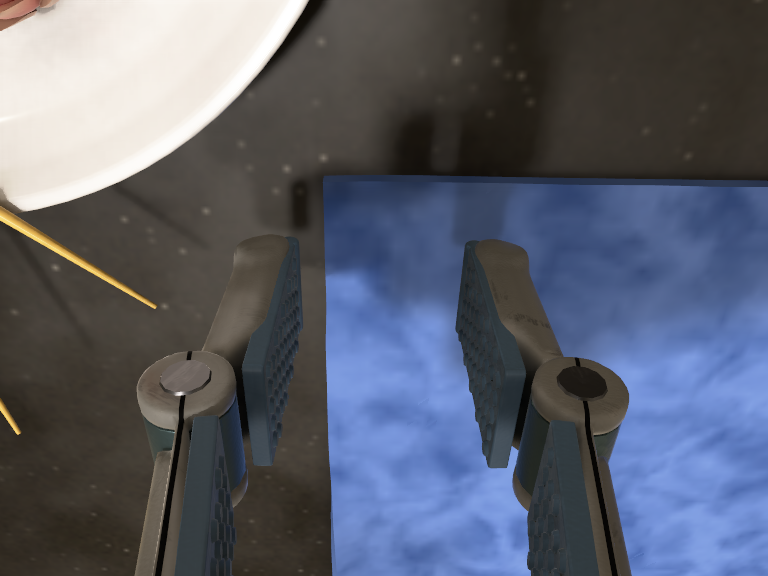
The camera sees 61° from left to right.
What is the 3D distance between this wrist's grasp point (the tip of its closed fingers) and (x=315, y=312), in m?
0.052

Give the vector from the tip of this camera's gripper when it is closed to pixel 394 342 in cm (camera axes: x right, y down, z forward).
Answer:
(0.4, 0.9, 5.0)

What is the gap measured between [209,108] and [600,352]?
0.127 metres

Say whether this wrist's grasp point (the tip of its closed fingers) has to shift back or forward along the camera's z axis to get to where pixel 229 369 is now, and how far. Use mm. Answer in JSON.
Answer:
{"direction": "back", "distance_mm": 33}

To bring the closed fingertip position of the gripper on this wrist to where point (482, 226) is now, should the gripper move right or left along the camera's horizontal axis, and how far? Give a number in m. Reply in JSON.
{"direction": "right", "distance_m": 0.026}

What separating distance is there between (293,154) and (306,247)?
0.086 feet

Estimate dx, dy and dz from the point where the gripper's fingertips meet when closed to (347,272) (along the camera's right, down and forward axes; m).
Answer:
(-0.009, -0.011, 0.037)

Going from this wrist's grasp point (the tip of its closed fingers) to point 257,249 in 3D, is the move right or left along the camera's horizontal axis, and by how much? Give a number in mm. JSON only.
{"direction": "left", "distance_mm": 26}

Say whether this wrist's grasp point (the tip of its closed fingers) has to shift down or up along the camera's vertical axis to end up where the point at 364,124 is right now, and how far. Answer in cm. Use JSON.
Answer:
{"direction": "up", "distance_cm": 4.6}

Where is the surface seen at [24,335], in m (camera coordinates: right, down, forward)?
(-0.105, 0.014, 0.188)

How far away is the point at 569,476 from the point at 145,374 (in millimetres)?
65

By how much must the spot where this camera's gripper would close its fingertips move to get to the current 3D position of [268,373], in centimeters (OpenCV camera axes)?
(-1.9, 0.7, -2.9)

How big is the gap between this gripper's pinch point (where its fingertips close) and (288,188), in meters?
0.048

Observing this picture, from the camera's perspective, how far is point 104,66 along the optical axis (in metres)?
0.135

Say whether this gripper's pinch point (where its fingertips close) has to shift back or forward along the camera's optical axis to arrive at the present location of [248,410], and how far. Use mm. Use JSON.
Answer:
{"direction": "back", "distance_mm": 26}

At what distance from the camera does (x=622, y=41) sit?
144 millimetres

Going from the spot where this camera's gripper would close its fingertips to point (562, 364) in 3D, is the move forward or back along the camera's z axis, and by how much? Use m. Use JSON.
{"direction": "back", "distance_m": 0.030}

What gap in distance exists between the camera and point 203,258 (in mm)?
174

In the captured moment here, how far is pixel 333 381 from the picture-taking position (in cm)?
19.4

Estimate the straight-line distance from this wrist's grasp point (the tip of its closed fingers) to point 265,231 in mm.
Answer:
50
